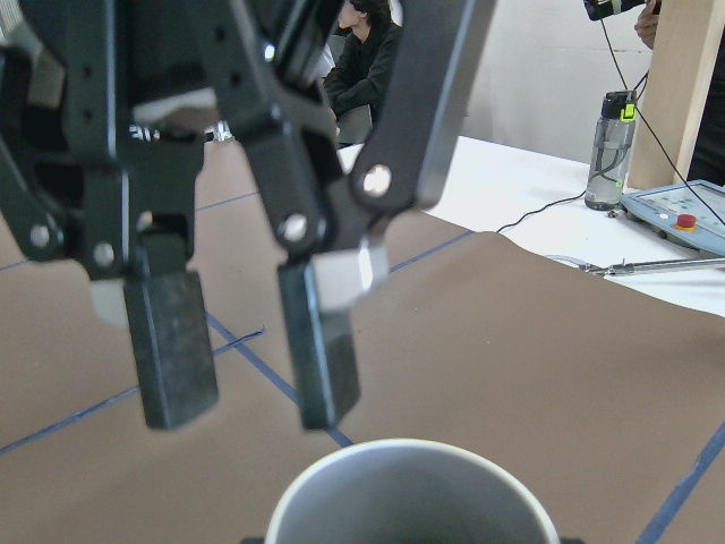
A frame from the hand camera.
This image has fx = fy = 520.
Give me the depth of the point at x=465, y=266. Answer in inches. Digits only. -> 27.6
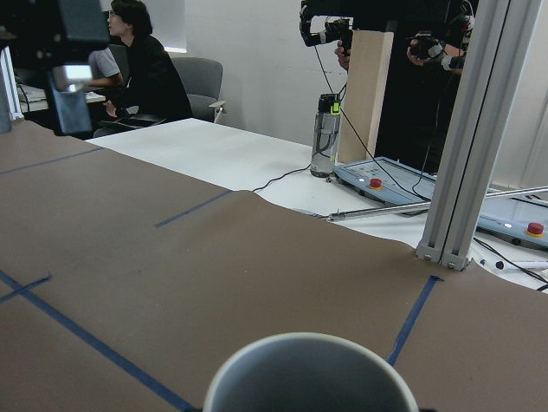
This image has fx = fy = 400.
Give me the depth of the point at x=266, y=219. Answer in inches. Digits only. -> 27.1
